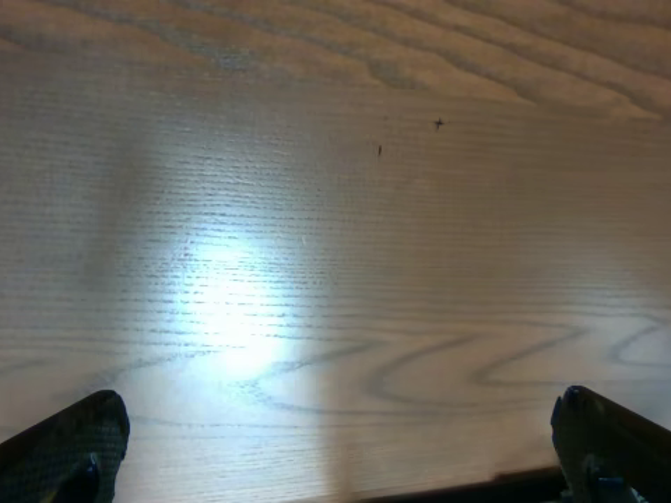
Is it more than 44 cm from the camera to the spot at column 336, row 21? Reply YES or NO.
NO
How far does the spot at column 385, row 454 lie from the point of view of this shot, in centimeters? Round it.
That's 41 cm.
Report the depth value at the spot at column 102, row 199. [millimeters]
Approximately 244 mm.
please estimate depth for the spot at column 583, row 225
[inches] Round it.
13 in, roughly.
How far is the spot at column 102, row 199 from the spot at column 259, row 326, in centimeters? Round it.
~13 cm
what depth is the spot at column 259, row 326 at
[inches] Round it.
12 in or so.
